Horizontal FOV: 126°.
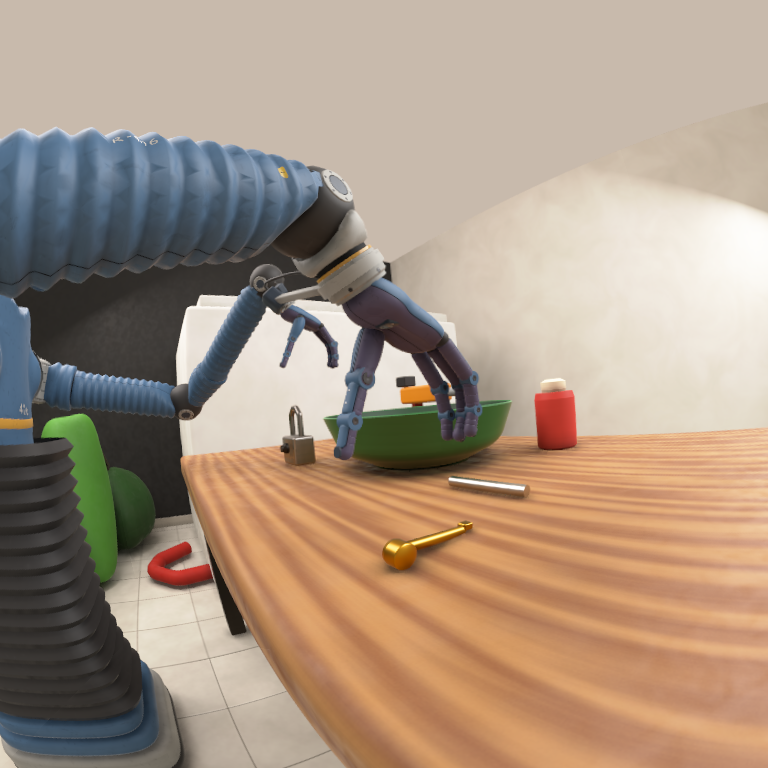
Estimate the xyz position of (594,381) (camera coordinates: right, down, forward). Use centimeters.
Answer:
(152.7, -1.8, 221.7)

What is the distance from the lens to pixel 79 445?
1.385m

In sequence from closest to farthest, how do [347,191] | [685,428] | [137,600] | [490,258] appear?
[347,191], [137,600], [685,428], [490,258]

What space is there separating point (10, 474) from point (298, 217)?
27.69 inches

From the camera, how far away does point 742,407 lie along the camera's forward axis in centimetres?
132.0

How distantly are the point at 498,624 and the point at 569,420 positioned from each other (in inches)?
24.68

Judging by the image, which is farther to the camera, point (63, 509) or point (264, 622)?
point (63, 509)

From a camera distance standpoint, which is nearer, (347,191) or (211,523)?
(347,191)

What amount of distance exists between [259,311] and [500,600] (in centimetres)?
81.0

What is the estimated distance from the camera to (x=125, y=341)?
235.7 centimetres

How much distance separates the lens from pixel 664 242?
1.668 meters

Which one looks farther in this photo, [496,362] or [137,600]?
[496,362]

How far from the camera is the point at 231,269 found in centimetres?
296.4

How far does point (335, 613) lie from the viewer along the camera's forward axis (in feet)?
0.681

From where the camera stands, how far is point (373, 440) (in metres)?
0.634

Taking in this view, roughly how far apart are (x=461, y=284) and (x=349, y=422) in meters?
3.181

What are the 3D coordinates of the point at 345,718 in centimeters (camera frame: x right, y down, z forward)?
(-1.9, 16.2, 11.3)

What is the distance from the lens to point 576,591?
0.189 metres

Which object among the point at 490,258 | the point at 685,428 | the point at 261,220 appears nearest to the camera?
the point at 261,220

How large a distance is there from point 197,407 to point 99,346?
2.223 meters

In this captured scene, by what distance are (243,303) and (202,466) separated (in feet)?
1.583

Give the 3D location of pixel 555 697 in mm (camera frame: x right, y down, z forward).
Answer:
(80, 146, 102)

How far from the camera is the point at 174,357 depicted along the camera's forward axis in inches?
102.91
